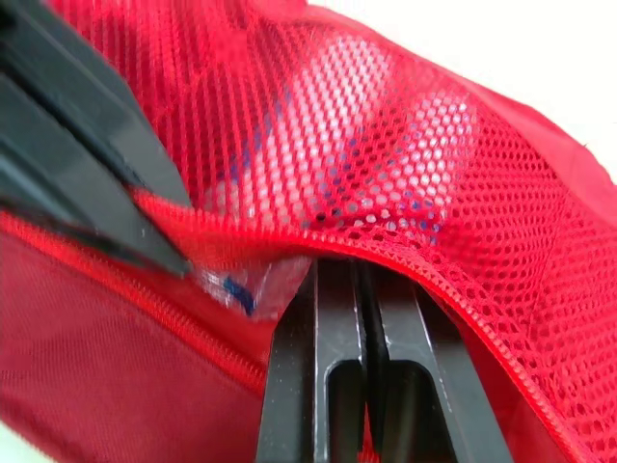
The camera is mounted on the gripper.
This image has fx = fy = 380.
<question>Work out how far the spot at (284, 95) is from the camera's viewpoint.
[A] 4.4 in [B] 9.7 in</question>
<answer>[A]</answer>
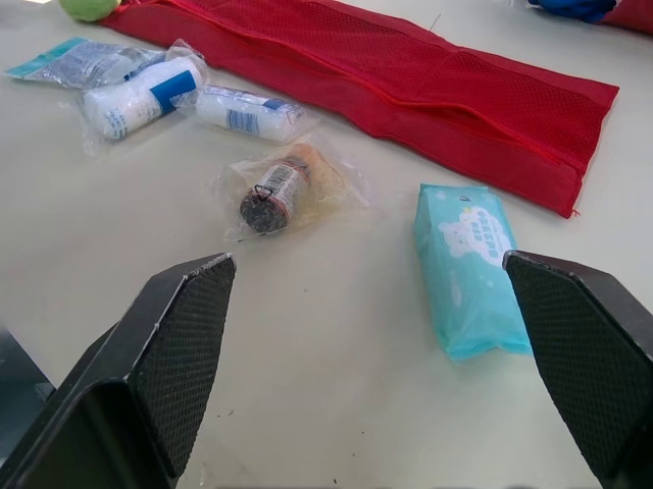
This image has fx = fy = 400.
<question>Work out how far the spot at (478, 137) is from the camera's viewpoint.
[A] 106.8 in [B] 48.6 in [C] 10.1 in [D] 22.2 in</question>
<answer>[C]</answer>
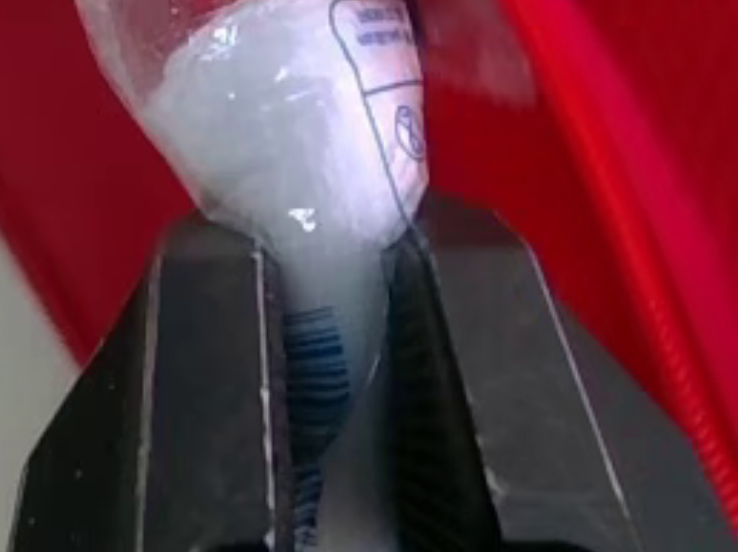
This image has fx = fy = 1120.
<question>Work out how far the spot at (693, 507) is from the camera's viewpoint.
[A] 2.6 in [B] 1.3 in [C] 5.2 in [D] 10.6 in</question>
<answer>[A]</answer>
